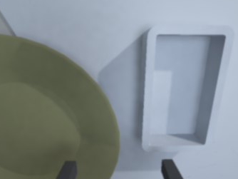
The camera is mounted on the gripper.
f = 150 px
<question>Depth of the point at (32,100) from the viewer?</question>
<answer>Approx. 16 cm</answer>
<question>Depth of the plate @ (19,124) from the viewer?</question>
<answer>Approx. 17 cm</answer>
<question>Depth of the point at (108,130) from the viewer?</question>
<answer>Approx. 16 cm</answer>
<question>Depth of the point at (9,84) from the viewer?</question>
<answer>Approx. 16 cm</answer>
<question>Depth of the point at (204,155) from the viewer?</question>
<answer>Approx. 19 cm</answer>
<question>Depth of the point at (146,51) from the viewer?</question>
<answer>Approx. 13 cm</answer>
